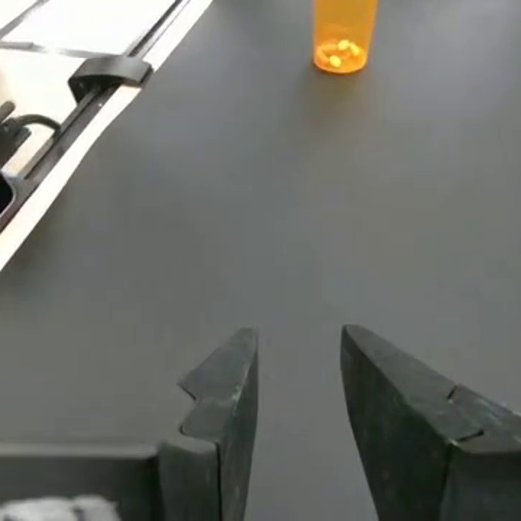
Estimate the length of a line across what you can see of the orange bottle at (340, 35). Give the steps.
Physical size ~ 3.8 cm
Edge pixels: (315, 35), (371, 37)
Size in the image = sqrt((371 - 315)**2 + (37 - 35)**2) = 56 px
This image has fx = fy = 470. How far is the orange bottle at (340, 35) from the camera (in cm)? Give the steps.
Depth = focal length * physical size / size in the image = 470 * 3.8 / 56 = 31.9 cm
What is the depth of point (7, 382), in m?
0.203
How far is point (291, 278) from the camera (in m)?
0.227
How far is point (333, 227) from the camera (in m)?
0.245
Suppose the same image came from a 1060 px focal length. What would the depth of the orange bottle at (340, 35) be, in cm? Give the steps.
Depth = focal length * physical size / size in the image = 1060 * 3.8 / 56 = 71.9 cm
